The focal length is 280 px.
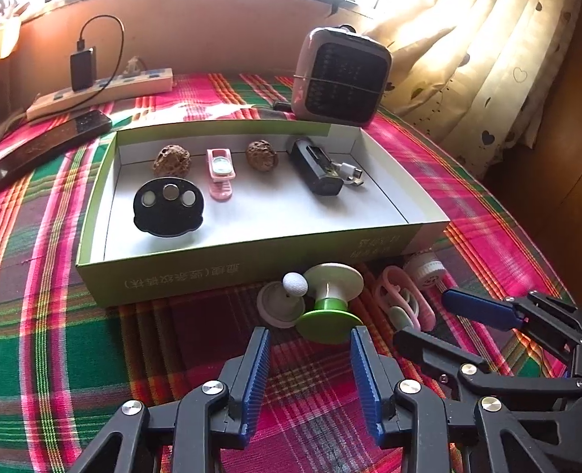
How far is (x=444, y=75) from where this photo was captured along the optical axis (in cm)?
51.3

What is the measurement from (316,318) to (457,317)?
12.1 cm

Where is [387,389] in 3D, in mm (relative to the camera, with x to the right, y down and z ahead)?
(29, 46, 71)

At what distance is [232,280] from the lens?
0.143 meters

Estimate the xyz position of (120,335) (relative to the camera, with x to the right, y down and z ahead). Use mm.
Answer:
(-89, 48, 116)

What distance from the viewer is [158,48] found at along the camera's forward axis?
1.327 feet

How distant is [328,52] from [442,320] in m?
0.302

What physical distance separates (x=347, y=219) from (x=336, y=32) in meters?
0.238

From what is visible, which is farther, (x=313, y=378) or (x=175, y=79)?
(x=175, y=79)

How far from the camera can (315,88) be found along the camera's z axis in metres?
0.301

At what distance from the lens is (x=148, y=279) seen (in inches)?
4.66

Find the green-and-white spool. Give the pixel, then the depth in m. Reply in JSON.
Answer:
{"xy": [331, 304], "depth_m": 0.127}

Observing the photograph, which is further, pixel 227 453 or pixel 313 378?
pixel 313 378

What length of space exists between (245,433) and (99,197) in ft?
0.511

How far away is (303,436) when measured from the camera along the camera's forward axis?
0.102 meters

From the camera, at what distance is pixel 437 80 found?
53.1cm

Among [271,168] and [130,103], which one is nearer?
[271,168]

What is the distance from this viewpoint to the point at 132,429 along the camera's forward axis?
53 mm
